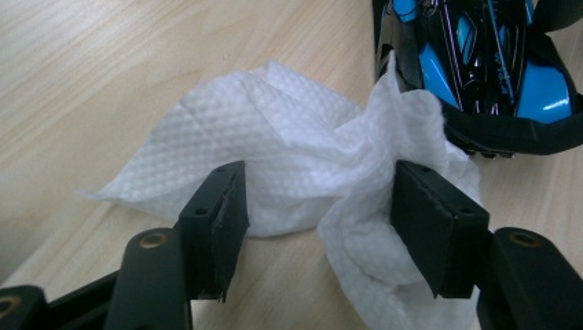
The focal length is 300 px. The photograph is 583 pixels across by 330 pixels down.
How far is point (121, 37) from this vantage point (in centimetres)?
13.6

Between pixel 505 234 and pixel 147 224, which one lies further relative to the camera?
pixel 147 224

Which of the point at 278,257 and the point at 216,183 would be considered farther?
the point at 278,257

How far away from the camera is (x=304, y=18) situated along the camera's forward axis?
5.84 inches

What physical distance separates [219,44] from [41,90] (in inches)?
3.00

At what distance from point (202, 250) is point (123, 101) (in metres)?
0.091

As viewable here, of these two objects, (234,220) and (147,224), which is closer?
(234,220)

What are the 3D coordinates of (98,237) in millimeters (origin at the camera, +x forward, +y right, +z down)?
(103, -67, 25)

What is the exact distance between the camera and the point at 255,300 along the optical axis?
99 mm

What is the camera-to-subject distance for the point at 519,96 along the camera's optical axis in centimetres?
10.6

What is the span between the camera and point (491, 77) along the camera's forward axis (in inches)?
4.21

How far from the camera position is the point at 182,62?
0.133 meters

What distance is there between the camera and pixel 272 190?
0.301 feet

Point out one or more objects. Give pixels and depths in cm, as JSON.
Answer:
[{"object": "white wipe", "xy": [303, 186], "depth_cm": 8.9}]

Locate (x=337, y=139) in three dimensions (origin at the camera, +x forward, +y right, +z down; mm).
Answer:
(94, 14, -8)

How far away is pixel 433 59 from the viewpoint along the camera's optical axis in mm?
109

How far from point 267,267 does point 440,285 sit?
0.057m

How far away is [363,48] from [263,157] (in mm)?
87
